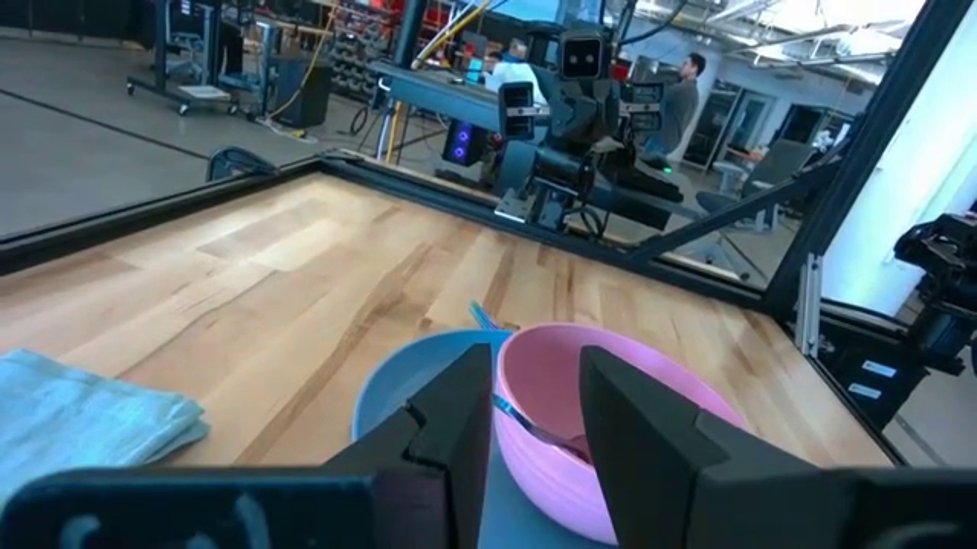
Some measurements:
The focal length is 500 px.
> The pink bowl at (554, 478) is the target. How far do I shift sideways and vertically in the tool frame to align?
right by 0.020 m / down by 0.117 m
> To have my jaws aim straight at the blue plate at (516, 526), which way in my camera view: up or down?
down
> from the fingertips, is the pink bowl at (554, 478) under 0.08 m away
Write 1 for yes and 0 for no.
0
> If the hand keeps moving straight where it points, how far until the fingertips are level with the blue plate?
0.122 m
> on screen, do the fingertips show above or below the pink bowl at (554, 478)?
above
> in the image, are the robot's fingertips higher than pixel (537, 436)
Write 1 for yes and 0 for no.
1
